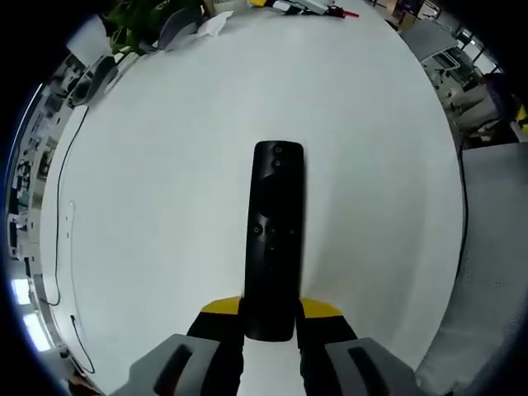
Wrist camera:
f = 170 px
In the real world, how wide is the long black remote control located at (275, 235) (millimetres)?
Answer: 36
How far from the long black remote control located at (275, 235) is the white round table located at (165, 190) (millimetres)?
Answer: 111
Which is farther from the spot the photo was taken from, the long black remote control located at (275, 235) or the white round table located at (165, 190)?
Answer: white round table
